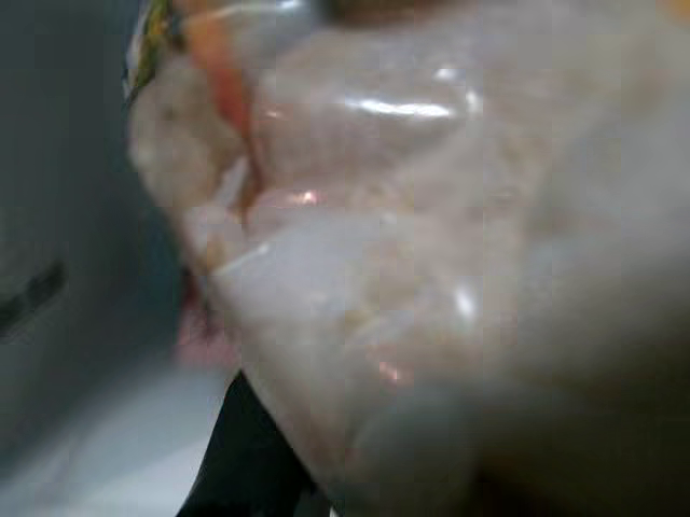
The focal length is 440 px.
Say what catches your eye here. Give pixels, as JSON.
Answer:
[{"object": "clear crinkled bag", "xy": [410, 248]}]

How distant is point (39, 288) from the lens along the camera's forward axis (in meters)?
0.230

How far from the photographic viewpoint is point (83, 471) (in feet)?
0.656
